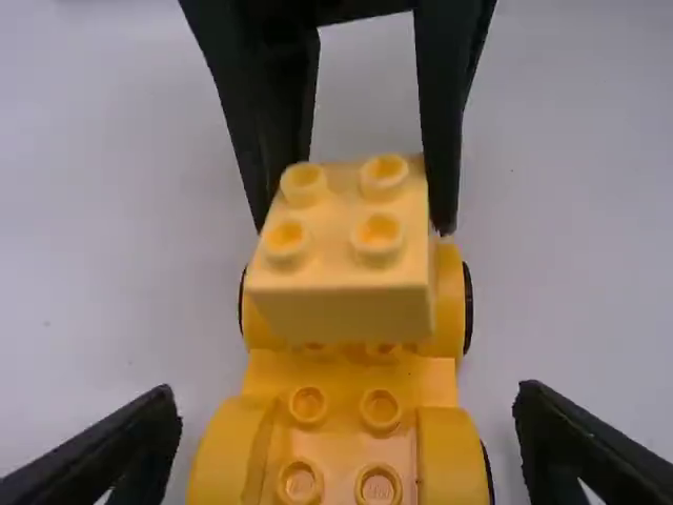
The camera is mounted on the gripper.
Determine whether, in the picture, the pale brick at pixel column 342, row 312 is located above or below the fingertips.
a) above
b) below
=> a) above
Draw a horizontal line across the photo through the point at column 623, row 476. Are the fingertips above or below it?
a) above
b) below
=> a) above
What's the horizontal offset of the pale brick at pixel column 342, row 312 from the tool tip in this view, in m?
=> 0.001 metres left.
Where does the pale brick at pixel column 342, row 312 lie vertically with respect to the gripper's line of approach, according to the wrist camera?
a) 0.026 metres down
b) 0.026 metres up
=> b) 0.026 metres up
